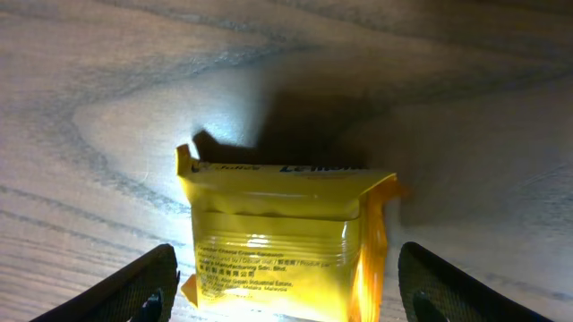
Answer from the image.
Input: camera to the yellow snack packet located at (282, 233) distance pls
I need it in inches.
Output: 3.4 in.
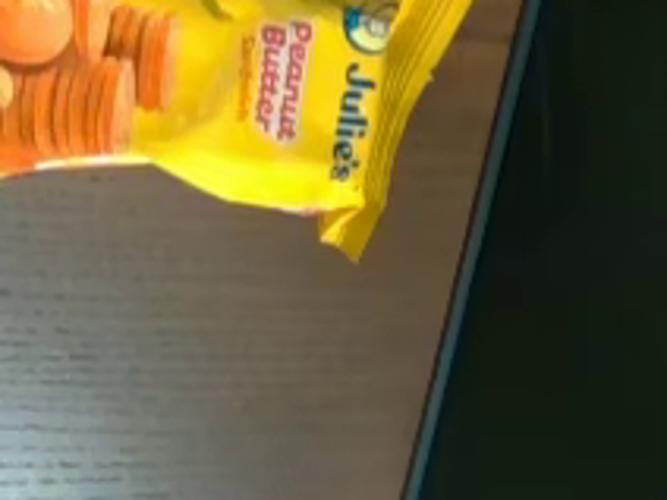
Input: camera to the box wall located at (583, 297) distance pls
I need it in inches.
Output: 8.6 in.
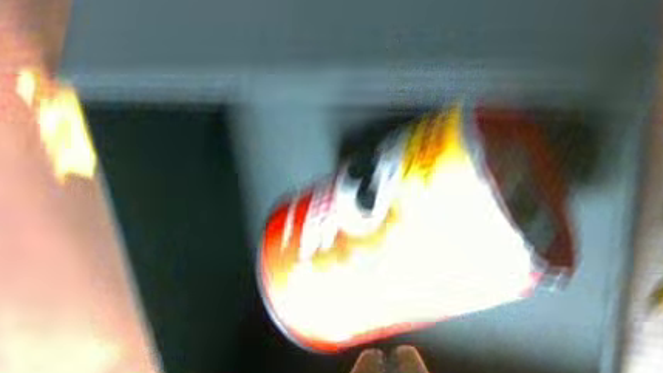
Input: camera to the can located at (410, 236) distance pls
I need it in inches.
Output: 5.7 in.
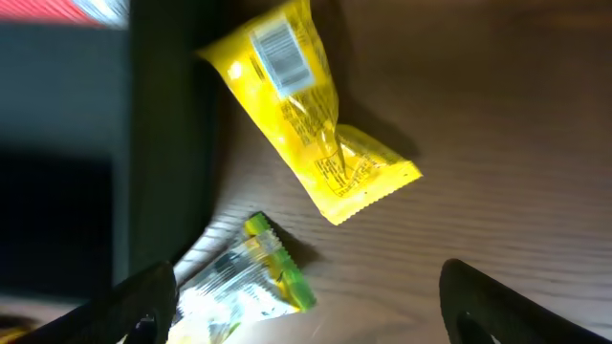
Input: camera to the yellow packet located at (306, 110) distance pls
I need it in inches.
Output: 5.5 in.
